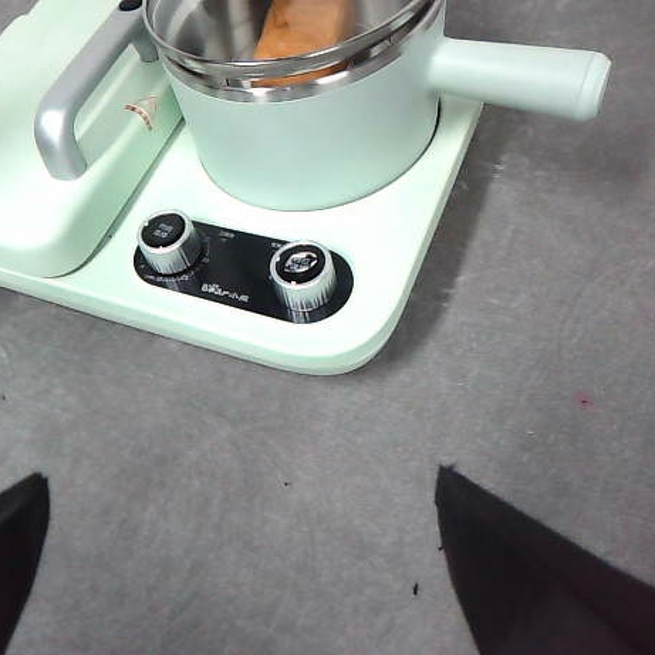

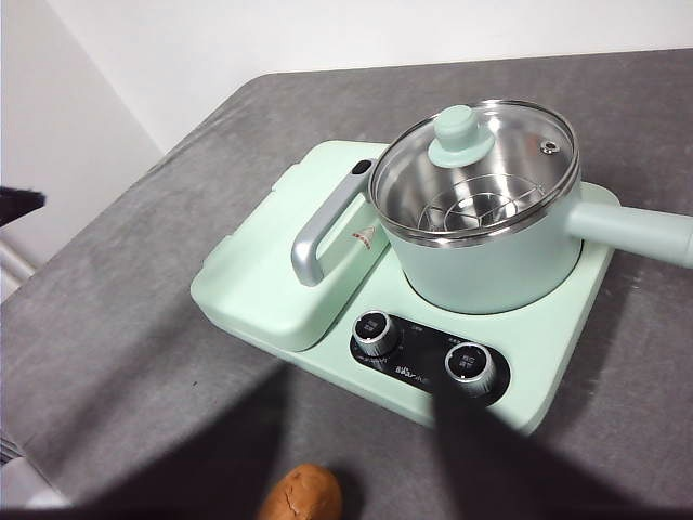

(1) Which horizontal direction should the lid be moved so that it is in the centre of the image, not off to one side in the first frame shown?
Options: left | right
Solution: right
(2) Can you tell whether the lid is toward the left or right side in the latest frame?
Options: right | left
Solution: right
